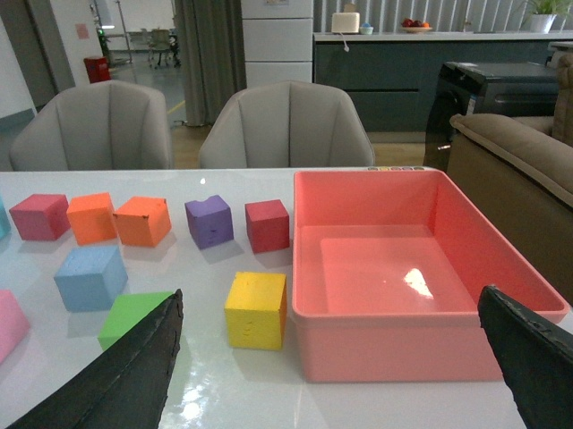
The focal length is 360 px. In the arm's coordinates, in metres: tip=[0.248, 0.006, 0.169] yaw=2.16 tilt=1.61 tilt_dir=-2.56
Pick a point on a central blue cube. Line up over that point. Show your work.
Central blue cube: pixel (90, 276)
Where the gripper would land: below the picture
Gap right in the picture ≈ -0.255 m
Gap up in the picture ≈ 0.274 m
Picture right, in the arm's axes = (cos(yaw), sin(yaw)) = (cos(2.16), sin(2.16)) = (-0.556, 0.831)
Picture up, in the arm's axes = (-sin(yaw), cos(yaw)) = (-0.831, -0.556)
Move = gap right × picture right + gap up × picture up = -0.255 × (-0.556, 0.831) + 0.274 × (-0.831, -0.556) = (-0.086, -0.364) m
New position = tip + move = (0.248, 0.006) + (-0.086, -0.364) = (0.162, -0.358) m
Distance to move = √((-0.086)² + (-0.364)²) = 0.374 m
Lined up before moving (within 0.02 m)? 0.374 ≥ 0.02, so no
